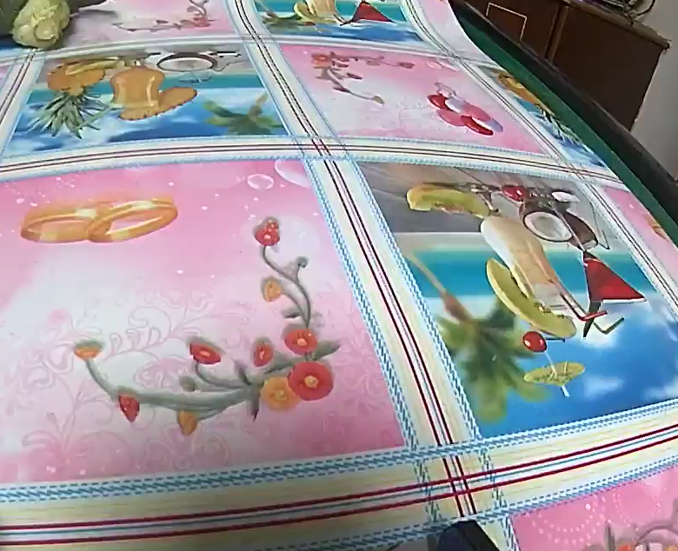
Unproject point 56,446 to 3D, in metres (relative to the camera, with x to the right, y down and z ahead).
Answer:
(-0.067, 0.040, 0.110)

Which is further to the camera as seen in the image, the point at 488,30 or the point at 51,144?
the point at 488,30

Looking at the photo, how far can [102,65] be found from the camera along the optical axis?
276 mm

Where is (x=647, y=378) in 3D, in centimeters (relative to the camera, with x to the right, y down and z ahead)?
(11.6, 3.0, 17.2)

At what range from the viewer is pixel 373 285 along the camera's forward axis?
0.565 ft

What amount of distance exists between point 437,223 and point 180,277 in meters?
0.100

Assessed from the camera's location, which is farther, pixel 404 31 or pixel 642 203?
pixel 404 31

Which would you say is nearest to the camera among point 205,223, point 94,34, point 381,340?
point 381,340

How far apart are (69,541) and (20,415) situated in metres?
0.037

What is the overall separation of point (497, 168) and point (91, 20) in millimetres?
296

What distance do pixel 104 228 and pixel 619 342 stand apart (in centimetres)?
18.9

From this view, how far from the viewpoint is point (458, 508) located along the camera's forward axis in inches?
4.79

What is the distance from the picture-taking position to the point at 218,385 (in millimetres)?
133

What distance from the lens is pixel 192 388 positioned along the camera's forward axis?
0.429 ft

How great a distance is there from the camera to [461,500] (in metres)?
0.124

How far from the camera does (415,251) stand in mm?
189

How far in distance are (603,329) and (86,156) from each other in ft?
0.698

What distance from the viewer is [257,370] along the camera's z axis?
13.9 cm

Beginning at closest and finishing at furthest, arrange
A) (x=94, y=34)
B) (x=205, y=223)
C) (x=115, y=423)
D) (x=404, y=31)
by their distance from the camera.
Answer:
(x=115, y=423), (x=205, y=223), (x=94, y=34), (x=404, y=31)

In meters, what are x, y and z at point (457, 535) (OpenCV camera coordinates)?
(0.027, 0.052, 0.101)

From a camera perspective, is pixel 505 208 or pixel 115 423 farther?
pixel 505 208

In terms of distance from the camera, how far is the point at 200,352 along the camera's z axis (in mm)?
140
